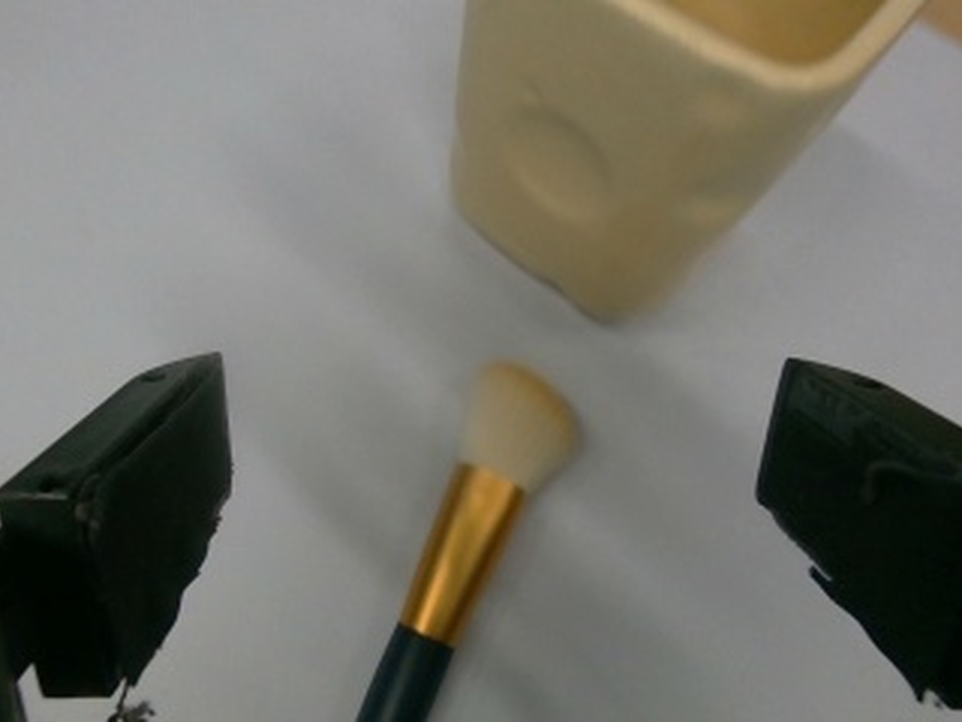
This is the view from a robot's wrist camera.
<question>To list the cream square cup near (644,106) after the gold ferrule near (479,506) when naming things across the image from one edge to the other, which edge, right or left, do you begin at?</question>
<answer>Left</answer>
<question>Would a coin placed midway between the cream square cup near (644,106) and the gold ferrule near (479,506) be on the right of the gold ferrule near (479,506) in the photo?</question>
<answer>Yes</answer>
